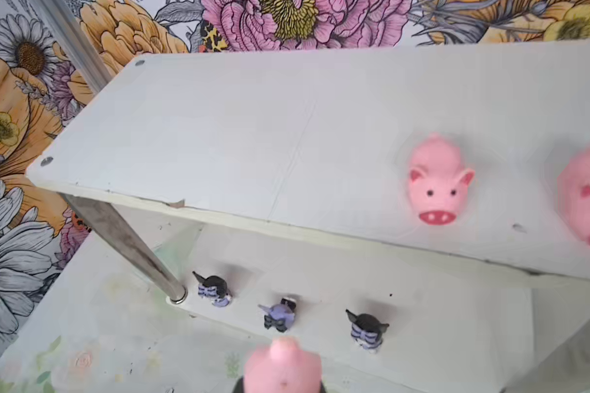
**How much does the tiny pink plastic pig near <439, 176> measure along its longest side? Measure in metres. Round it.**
0.04 metres

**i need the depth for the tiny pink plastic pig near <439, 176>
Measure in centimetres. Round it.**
17 centimetres

